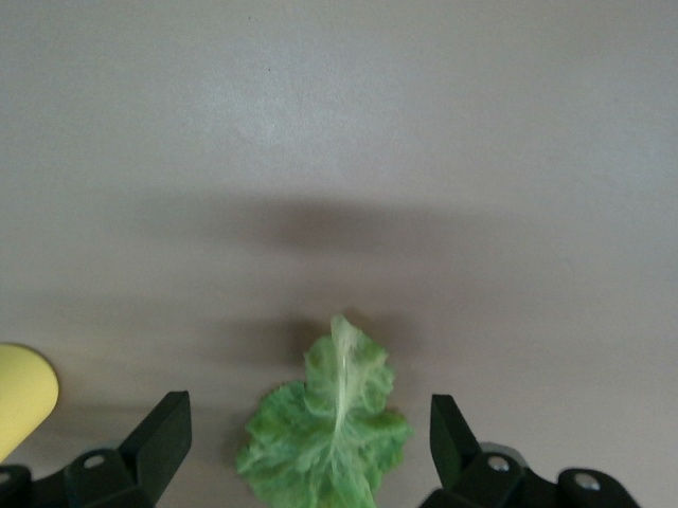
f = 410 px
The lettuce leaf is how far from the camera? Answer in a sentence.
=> I'd estimate 0.282 m.
